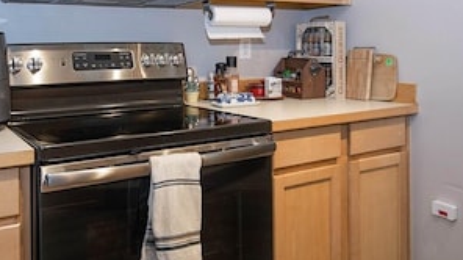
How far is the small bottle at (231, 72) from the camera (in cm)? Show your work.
Edge pixels: (231, 55), (231, 93)
Physical span: about 18.0 cm
Span in pixels = 93 - 55 = 38 px
Focal length: about 480 px
Distance from the camera = focal length * physical span / span in pixels = 480 * 18.0 / 38 = 227.4 cm
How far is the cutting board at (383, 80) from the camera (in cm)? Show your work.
Edge pixels: (386, 53), (383, 101)
Physical span: about 21.7 cm
Span in pixels = sqrt((386 - 383)^2 + (101 - 53)^2) = 48 px
Distance from the camera = focal length * physical span / span in pixels = 480 * 21.7 / 48 = 217.0 cm
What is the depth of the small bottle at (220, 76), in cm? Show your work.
Edge pixels: (219, 61), (219, 94)
Physical span: about 15.7 cm
Span in pixels = 94 - 61 = 33 px
Distance from the camera = focal length * physical span / span in pixels = 480 * 15.7 / 33 = 228.4 cm
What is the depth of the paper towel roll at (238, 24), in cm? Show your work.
Edge pixels: (204, 21), (271, 23)
Physical span: about 31.4 cm
Span in pixels = sqrt((271 - 204)^2 + (23 - 21)^2) = 67 px
Distance from the camera = focal length * physical span / span in pixels = 480 * 31.4 / 67 = 225.0 cm
